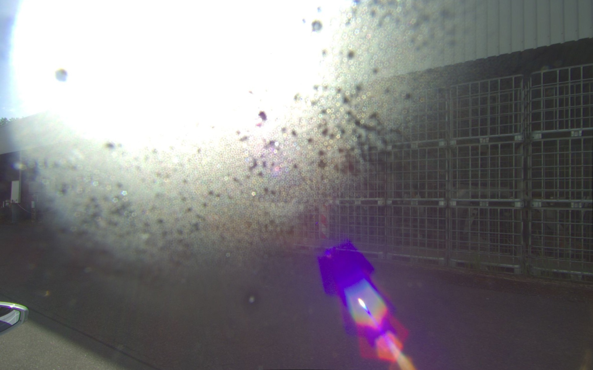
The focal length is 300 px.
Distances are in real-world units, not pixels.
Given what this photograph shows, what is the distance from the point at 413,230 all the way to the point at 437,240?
23.9 inches

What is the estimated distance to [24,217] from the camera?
17.0 metres

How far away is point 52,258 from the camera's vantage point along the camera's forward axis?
6.98 metres

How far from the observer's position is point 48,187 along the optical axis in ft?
66.8

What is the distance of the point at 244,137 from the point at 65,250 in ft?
39.4

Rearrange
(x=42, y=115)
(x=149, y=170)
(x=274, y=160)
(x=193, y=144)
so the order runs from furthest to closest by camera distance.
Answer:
(x=149, y=170) → (x=274, y=160) → (x=193, y=144) → (x=42, y=115)

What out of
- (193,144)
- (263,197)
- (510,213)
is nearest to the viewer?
(510,213)

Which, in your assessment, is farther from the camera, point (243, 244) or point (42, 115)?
point (42, 115)

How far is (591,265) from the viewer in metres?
5.57

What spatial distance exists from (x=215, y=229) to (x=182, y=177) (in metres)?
2.42

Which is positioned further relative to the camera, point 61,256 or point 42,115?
point 42,115

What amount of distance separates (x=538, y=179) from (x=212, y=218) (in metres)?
9.00

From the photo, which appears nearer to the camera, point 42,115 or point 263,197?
point 263,197

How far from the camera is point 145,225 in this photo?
12287 millimetres

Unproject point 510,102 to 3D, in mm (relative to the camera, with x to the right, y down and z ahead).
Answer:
(3852, -1521, 5453)

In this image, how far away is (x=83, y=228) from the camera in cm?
1263

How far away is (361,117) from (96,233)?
34.3 feet

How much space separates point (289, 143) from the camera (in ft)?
63.5

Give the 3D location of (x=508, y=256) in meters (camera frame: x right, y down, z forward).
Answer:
(4.54, 1.36, 6.51)

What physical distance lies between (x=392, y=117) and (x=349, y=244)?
10.4 feet

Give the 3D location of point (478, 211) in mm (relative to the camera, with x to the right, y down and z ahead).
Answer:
(4061, 447, 6779)

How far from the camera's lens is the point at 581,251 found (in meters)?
4.93

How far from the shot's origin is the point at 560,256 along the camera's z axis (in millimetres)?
6222
